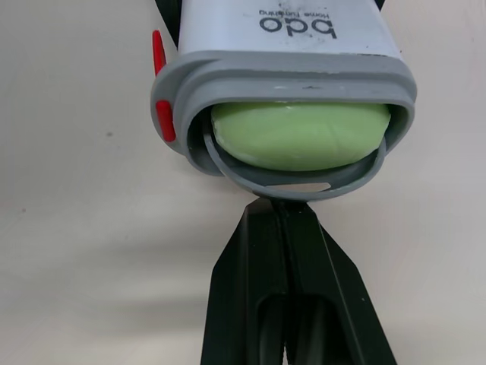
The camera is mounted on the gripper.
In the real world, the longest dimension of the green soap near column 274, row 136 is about 4 cm.
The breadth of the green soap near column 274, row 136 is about 2 cm.
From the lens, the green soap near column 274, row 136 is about 7 cm away.
